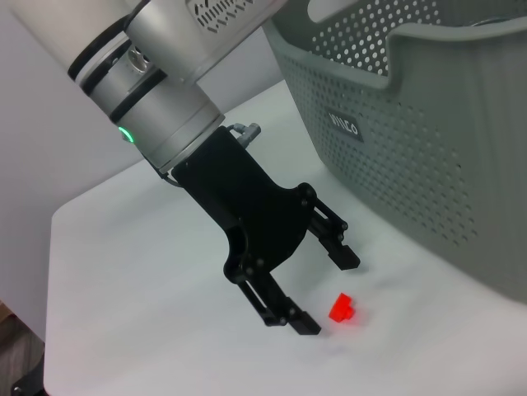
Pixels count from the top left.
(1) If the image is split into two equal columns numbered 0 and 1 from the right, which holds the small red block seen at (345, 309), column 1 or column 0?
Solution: column 0
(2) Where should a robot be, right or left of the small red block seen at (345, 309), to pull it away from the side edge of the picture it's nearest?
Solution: left
